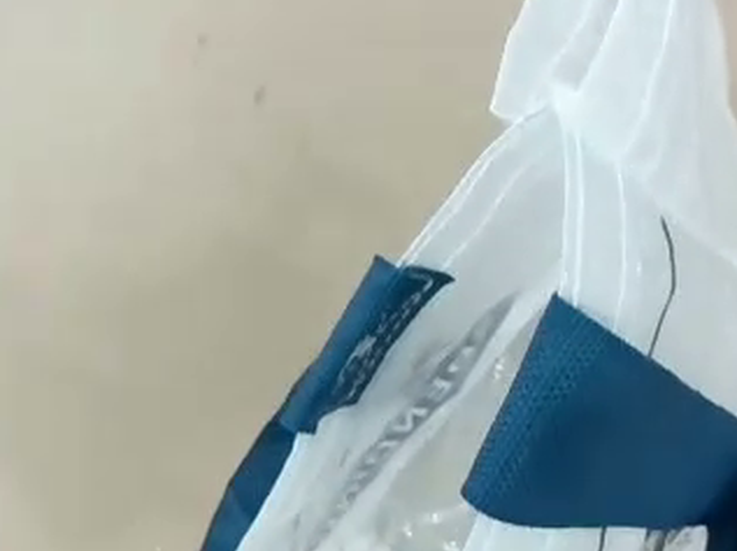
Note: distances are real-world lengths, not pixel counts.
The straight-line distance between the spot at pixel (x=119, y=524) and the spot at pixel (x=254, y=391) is 0.150 m.
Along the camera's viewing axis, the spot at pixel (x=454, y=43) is 0.441 m out.
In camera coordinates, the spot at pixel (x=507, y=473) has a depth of 0.137 m.
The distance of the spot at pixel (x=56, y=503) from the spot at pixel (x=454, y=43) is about 0.411 m.
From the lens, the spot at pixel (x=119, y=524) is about 0.538 m away.
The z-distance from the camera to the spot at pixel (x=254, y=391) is 0.491 m.
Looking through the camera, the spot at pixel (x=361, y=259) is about 0.463 m away.
